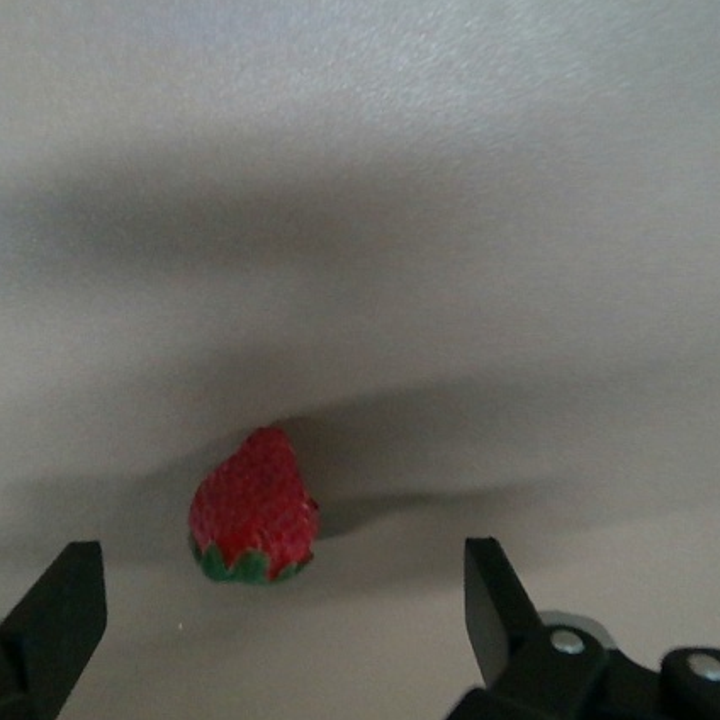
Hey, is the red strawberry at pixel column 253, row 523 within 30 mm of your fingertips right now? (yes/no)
Yes
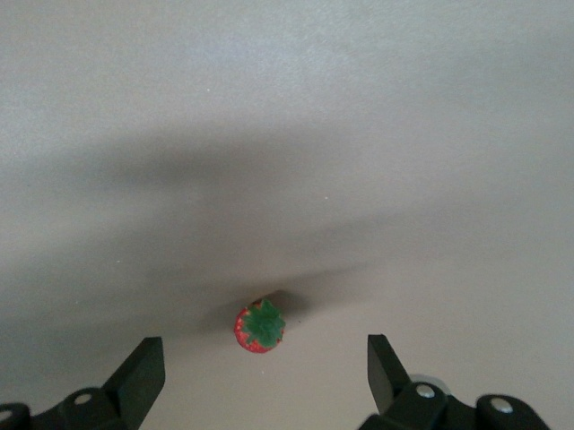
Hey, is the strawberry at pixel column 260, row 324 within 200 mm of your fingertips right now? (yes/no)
Yes
